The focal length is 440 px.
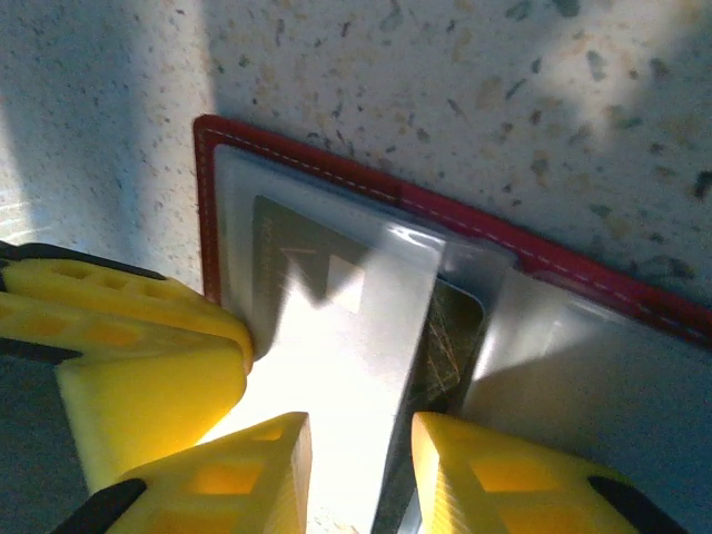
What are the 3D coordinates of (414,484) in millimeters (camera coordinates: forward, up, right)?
(98, -48, 13)

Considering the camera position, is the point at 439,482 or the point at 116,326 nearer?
the point at 439,482

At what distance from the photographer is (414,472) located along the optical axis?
9.7 centimetres

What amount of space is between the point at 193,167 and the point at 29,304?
5.5 centimetres

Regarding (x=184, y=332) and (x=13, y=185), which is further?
(x=13, y=185)

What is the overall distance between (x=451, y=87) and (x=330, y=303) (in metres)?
0.048

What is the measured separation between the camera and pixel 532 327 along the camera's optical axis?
69 millimetres

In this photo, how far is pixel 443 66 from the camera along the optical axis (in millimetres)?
69

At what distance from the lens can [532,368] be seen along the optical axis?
71mm

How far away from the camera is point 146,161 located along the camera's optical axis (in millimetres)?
141

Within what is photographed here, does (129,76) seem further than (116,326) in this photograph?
Yes

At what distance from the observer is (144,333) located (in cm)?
9.4

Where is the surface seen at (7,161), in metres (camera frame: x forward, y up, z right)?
(0.242, 0.062, -0.197)

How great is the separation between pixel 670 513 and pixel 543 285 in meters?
0.041

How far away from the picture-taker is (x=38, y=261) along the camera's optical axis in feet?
0.377

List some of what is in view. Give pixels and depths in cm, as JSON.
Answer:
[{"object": "dark card", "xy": [445, 339], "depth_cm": 7.8}, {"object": "whitish card", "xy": [334, 334], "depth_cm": 9.6}]

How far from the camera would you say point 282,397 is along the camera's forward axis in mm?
120

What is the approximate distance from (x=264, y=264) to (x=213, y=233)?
2.5 centimetres
